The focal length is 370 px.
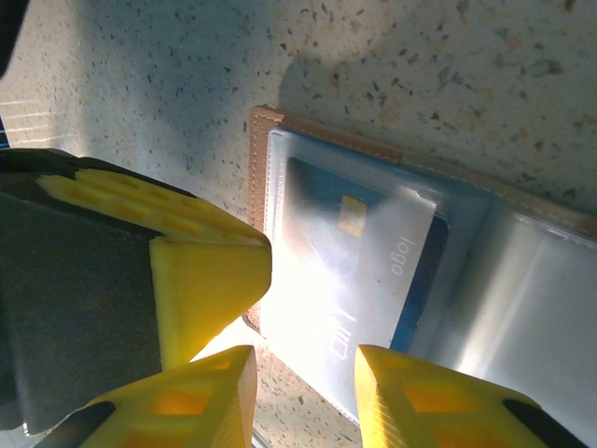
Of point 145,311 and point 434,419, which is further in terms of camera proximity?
point 145,311

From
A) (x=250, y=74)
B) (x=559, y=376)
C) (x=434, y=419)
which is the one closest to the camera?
(x=434, y=419)

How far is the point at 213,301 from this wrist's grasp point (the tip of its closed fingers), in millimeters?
28

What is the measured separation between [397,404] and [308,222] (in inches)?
2.51

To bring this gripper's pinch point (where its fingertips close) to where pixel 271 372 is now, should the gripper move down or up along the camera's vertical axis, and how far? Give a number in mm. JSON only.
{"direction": "down", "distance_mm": 41}

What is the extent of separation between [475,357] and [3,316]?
0.114 meters

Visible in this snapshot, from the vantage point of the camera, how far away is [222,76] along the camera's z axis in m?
0.142

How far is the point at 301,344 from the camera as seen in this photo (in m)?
0.140

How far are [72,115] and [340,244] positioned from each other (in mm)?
259

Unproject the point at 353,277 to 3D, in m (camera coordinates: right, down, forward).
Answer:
(0.016, 0.015, 0.110)

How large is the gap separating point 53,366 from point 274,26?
0.373 ft

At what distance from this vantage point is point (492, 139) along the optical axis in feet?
0.279

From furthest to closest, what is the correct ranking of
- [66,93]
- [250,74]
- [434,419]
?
[66,93] → [250,74] → [434,419]

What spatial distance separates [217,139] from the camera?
0.157m

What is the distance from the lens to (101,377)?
0.285 feet

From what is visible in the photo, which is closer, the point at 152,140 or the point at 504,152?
the point at 504,152

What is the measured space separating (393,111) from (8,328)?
0.349 feet

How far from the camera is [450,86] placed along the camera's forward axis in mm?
88

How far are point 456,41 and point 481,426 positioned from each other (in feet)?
0.259

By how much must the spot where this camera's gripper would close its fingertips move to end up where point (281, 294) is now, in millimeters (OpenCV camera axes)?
(-8, -9, 46)

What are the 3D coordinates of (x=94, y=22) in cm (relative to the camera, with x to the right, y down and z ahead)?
(-11.3, -11.3, 20.0)

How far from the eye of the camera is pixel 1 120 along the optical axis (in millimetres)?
448

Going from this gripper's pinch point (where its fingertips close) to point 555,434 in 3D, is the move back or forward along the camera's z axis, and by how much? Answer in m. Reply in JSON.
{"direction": "back", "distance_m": 0.040}

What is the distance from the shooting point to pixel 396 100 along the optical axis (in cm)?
9.8

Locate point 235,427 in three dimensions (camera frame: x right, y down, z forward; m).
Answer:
(-0.012, 0.038, 0.069)

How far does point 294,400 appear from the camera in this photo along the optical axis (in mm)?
185

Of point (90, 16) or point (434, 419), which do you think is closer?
point (434, 419)
